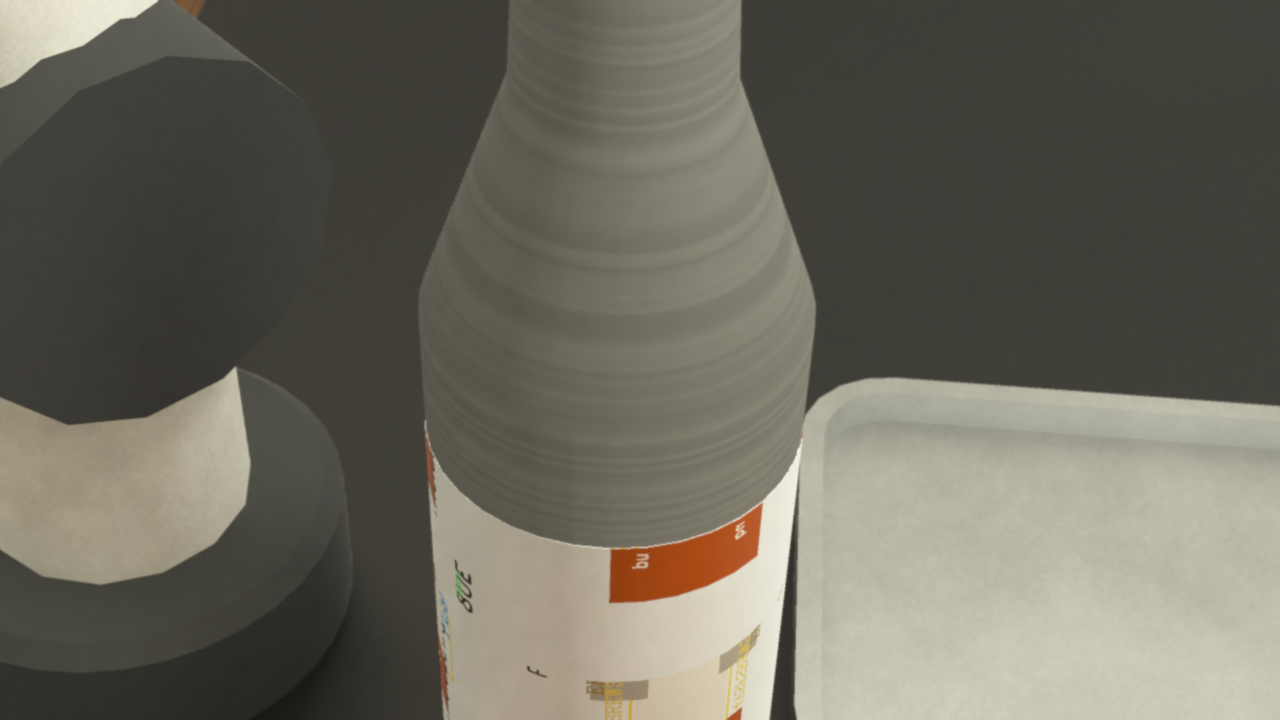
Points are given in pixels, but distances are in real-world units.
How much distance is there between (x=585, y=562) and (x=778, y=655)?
141mm

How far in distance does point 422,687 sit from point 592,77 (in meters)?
0.197

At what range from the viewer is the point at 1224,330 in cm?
49.8

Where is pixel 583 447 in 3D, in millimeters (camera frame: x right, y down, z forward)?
(-8, 12, 263)

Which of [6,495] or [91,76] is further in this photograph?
[6,495]

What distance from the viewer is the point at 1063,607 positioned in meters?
0.419

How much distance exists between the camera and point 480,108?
0.567 metres

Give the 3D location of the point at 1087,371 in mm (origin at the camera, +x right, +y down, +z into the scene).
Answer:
(116, 3, 484)

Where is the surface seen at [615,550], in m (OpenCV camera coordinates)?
(-0.004, 0.028, 0.276)

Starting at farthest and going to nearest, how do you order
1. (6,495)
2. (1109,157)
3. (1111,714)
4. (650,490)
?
(1109,157) > (1111,714) > (6,495) > (650,490)

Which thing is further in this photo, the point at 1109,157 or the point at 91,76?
the point at 1109,157

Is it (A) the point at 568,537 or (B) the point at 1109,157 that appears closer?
(A) the point at 568,537

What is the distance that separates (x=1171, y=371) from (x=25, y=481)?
0.937 ft

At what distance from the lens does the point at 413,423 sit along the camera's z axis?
46.2 centimetres

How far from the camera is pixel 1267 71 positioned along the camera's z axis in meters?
0.596

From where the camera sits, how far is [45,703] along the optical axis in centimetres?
36.9

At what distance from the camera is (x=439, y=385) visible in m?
0.275

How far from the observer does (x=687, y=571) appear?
0.928ft

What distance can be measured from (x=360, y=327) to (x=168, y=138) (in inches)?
7.30

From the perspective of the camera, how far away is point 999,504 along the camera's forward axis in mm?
443

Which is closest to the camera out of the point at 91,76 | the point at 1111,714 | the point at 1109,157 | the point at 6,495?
the point at 91,76

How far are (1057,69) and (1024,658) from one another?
0.248m
